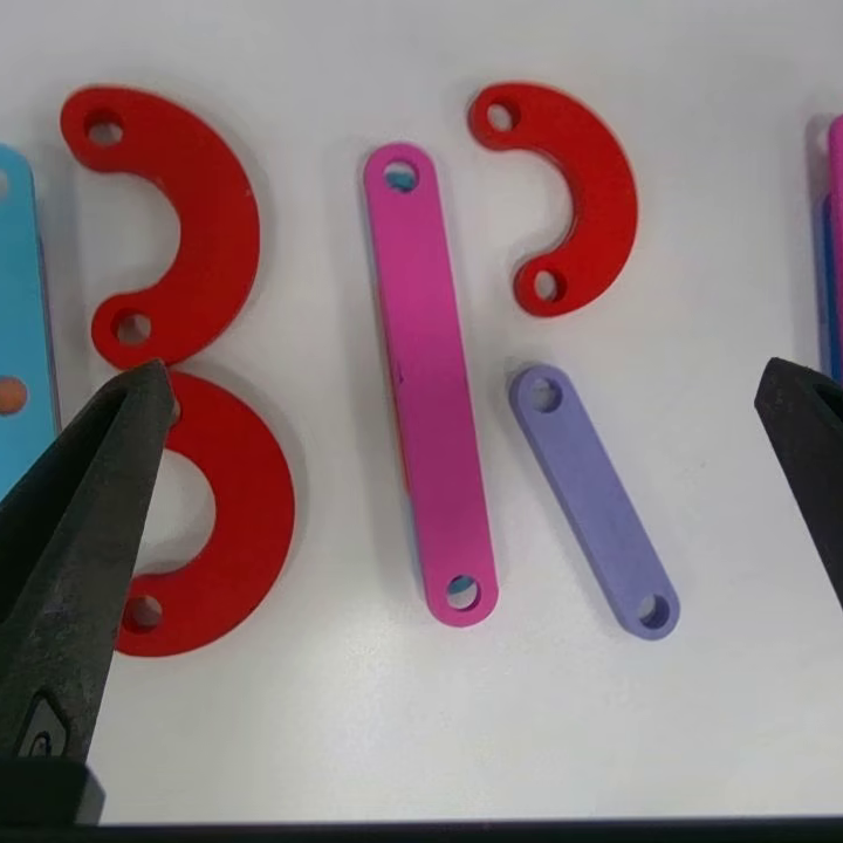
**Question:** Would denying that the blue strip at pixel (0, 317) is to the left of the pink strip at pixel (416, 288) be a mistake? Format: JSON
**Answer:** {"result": "yes"}

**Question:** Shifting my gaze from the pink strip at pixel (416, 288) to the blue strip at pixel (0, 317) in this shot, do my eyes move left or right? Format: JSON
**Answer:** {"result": "left"}

